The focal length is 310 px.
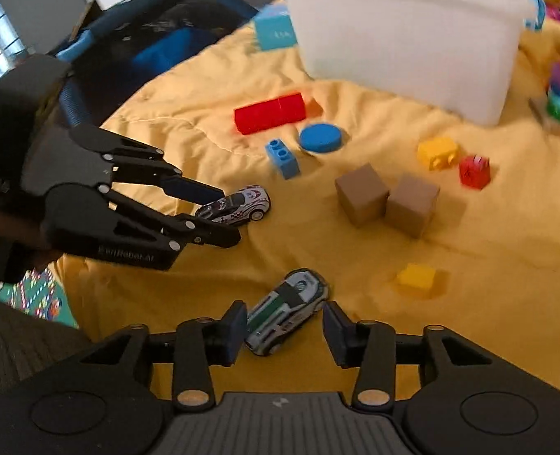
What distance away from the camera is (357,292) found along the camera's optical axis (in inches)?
7.23

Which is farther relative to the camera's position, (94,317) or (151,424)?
(94,317)

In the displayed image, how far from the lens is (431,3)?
0.17m

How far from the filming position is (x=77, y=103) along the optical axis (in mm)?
454

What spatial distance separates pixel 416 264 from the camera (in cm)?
17.2

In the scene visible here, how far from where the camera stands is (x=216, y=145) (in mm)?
304

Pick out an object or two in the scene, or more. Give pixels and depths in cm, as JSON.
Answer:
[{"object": "green-and-white toy car", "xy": [287, 310], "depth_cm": 17.0}, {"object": "red-and-white car", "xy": [239, 205], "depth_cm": 23.2}]

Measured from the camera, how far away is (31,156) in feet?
0.44

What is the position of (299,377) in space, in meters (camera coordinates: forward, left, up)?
(0.162, -0.011, -0.086)

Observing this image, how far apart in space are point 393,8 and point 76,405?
307mm

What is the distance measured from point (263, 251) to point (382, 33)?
0.740ft

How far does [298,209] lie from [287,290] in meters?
0.08

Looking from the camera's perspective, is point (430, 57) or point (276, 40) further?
point (276, 40)

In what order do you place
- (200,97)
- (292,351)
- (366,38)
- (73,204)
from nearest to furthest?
(73,204) → (292,351) → (366,38) → (200,97)

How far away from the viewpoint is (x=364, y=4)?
216 mm

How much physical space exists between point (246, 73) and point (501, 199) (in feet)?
1.10

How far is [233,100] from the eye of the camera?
1.107ft

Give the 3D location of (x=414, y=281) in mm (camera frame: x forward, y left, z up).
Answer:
(168, -79, -31)
